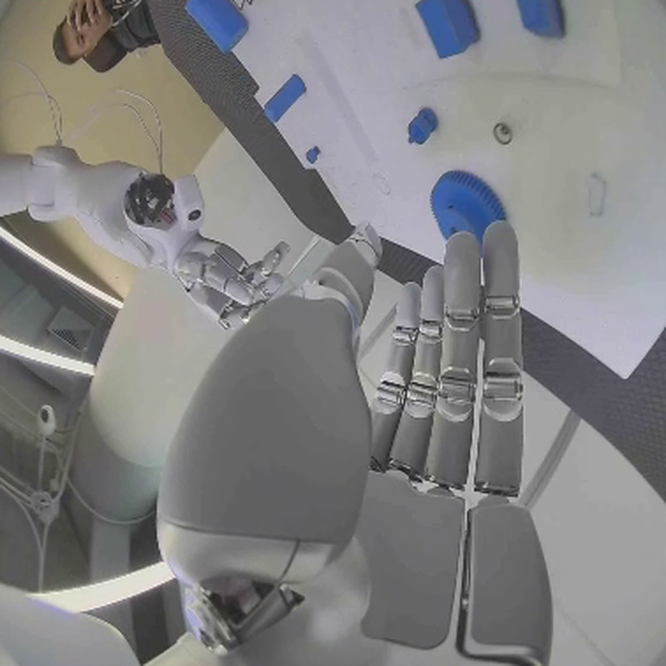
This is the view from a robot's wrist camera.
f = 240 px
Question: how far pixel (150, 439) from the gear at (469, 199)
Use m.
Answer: approx. 1.9 meters

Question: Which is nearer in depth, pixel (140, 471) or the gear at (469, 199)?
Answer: the gear at (469, 199)

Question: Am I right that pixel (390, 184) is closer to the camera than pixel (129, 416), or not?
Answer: yes

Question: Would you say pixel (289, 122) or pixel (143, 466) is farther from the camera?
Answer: pixel (143, 466)

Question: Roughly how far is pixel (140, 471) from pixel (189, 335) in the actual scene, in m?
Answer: approx. 1.0 meters

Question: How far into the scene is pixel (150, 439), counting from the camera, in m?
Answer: approx. 1.3 meters

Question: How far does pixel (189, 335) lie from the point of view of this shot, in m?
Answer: approx. 1.3 meters

